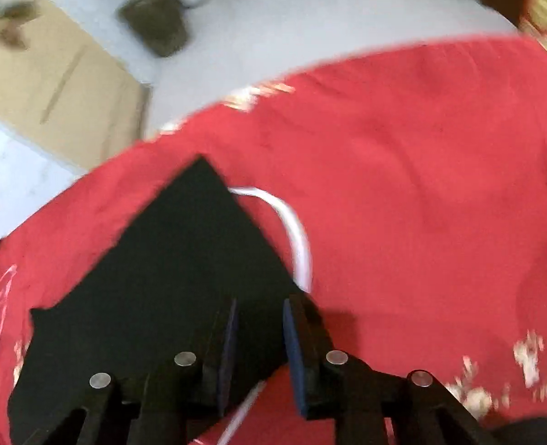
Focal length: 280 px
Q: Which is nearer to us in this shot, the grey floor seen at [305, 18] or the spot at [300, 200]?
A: spot at [300, 200]
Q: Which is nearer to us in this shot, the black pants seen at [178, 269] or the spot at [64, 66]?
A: black pants seen at [178, 269]
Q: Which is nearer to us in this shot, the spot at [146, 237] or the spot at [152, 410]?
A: spot at [152, 410]
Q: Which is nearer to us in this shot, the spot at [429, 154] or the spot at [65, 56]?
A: spot at [429, 154]
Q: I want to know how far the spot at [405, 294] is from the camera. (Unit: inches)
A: 6.6
